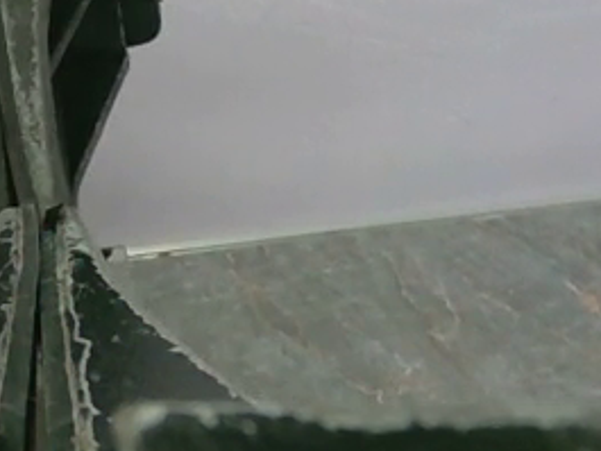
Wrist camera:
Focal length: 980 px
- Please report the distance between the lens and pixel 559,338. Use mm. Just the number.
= 646
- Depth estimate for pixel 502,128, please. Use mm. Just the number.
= 822
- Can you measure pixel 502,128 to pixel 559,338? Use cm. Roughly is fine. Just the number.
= 23
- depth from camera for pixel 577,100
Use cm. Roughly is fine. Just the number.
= 82
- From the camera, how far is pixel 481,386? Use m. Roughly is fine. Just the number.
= 0.61
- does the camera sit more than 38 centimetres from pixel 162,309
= Yes
